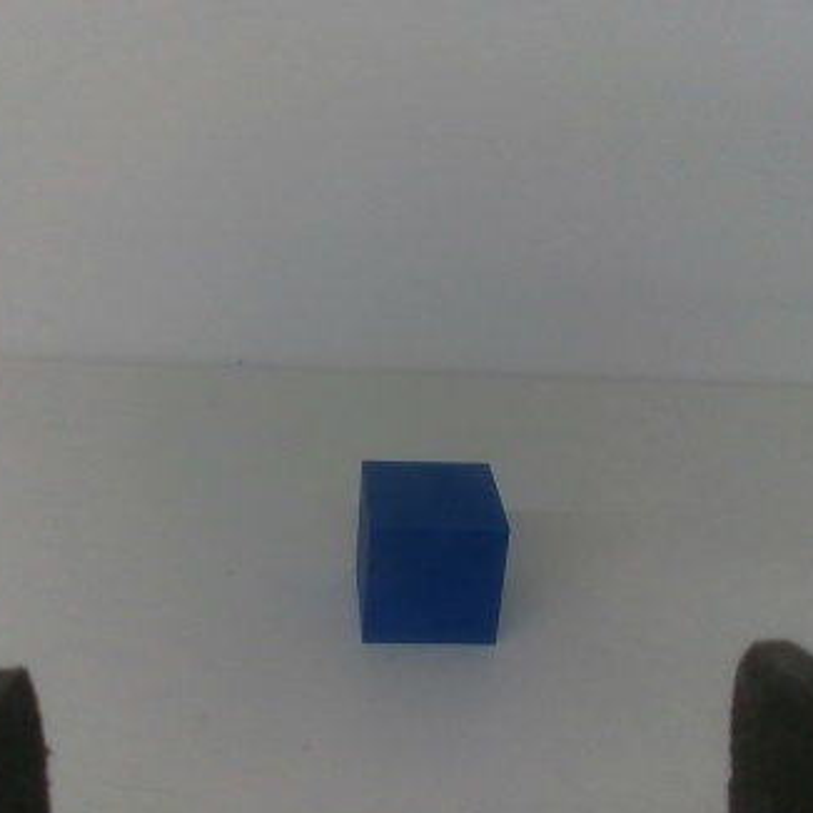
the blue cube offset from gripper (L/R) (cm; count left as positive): -2
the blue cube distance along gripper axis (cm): 25
